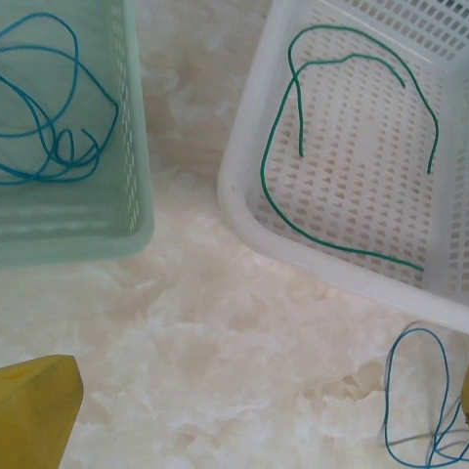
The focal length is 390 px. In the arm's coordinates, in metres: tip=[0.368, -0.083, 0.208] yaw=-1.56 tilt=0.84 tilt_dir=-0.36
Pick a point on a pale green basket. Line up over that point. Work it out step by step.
Pale green basket: pixel (139, 147)
Spot straight below the gripper: (165, 367)
Gap right in the picture ≈ -0.036 m
Gap up in the picture ≈ 0.115 m
Picture right, in the arm's axes = (cos(yaw), sin(yaw)) = (cos(-1.56), sin(-1.56)) = (0.011, -1.000)
Picture up, in the arm's axes = (-sin(yaw), cos(yaw)) = (1.000, 0.011)
Move = gap right * picture right + gap up * picture up = -0.036 * (0.011, -1.000) + 0.115 * (1.000, 0.011) = (0.115, 0.037) m
Goal = tip + move = (0.368, -0.083) + (0.115, 0.037) = (0.483, -0.046) m
Distance to move = sqrt(0.115^2 + 0.037^2) = 0.121 m
Lined up to begin with (within 0.02 m)? 0.121 >= 0.02, so no
